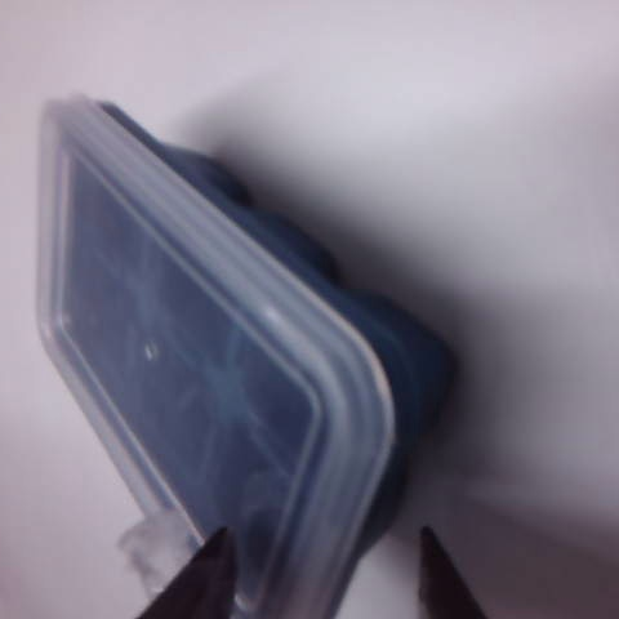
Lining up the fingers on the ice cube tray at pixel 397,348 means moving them 0.5 inches right and 1.0 inches up.
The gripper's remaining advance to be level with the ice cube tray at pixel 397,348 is 0.7 inches.
